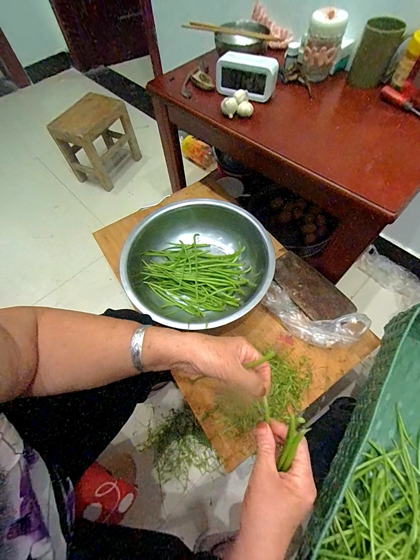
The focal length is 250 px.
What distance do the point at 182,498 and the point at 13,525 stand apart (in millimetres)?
521

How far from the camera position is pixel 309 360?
531 millimetres

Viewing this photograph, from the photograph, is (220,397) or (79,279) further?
(79,279)

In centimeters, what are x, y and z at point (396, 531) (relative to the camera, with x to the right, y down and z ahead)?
(28.8, 38.9, 39.4)

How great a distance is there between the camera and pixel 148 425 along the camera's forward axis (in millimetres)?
711

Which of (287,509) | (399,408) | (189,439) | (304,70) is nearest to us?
(287,509)

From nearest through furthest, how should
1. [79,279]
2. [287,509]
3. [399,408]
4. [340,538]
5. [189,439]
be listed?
[287,509] < [340,538] < [399,408] < [189,439] < [79,279]

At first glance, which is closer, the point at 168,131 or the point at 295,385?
the point at 295,385

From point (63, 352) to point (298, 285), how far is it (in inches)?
19.62

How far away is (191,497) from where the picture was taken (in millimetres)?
634

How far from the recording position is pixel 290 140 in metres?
0.645

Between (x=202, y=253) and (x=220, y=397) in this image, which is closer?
(x=220, y=397)

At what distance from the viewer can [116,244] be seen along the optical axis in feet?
2.334

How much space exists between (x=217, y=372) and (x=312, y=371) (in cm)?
32.1

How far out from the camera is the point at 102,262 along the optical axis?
94.6 cm

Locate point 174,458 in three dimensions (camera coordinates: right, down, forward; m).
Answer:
(-0.094, 0.474, 0.677)

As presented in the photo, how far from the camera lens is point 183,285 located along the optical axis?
599mm

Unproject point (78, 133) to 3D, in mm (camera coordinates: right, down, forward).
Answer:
(-497, -556, 966)

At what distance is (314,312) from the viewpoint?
1.890 ft

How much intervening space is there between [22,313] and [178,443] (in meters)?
0.571

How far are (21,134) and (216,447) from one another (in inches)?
54.76

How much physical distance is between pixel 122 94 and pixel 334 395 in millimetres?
1803

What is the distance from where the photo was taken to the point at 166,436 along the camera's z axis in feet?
2.299
